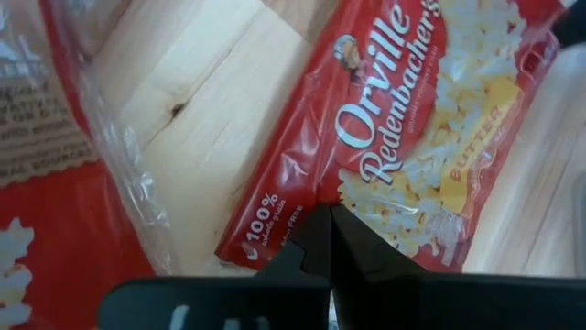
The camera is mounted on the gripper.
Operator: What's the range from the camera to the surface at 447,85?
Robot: 11.6 cm
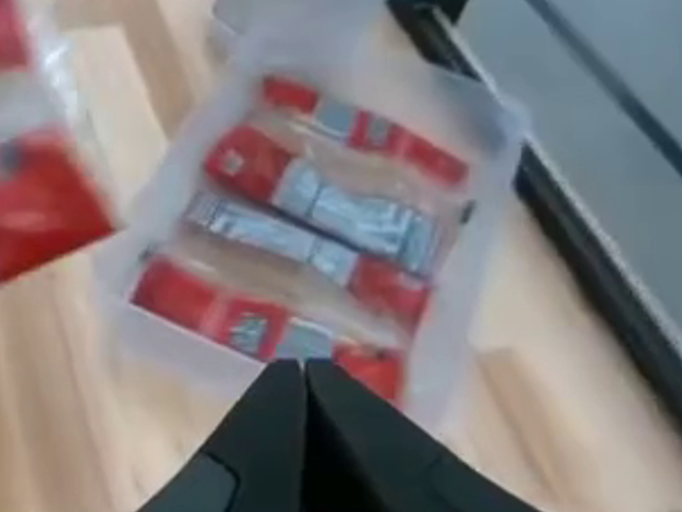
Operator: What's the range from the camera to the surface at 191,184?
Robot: 46.7 cm
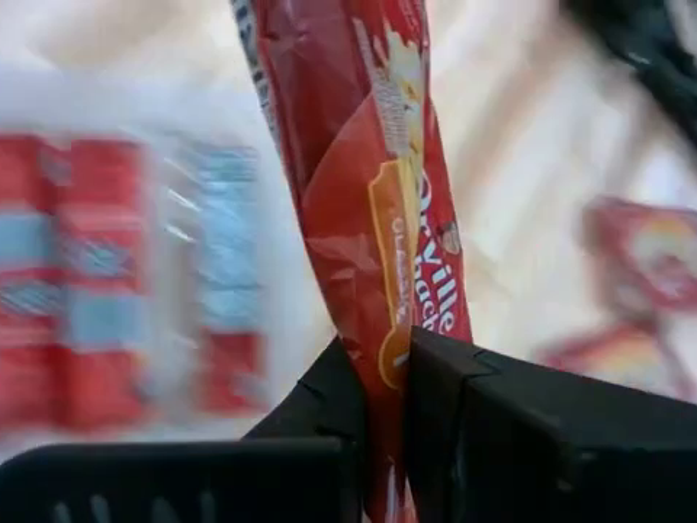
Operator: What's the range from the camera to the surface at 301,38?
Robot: 7.2 cm
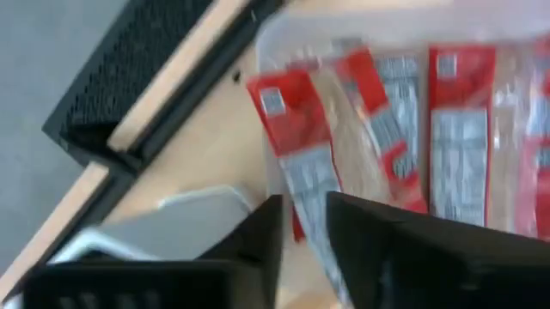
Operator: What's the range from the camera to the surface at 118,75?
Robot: 26.0 cm
